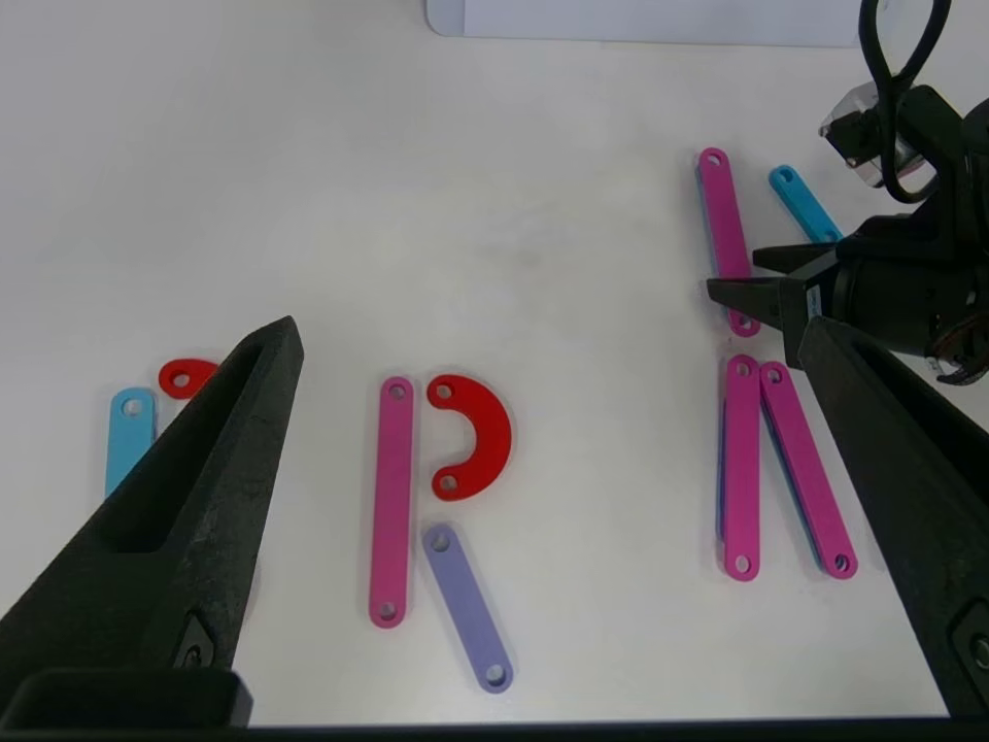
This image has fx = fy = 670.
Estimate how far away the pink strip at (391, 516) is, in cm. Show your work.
Real size ≈ 12.9 cm
Edge pixels: (386, 628), (398, 378)
Size in pixels = √((398 − 386)² + (628 − 378)²) = 250 px
Depth = focal length × real size ÷ size in pixels = 670 × 12.9 ÷ 250 = 34.6 cm
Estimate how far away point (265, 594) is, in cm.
32.8
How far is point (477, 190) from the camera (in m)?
0.417
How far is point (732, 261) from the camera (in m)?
0.420
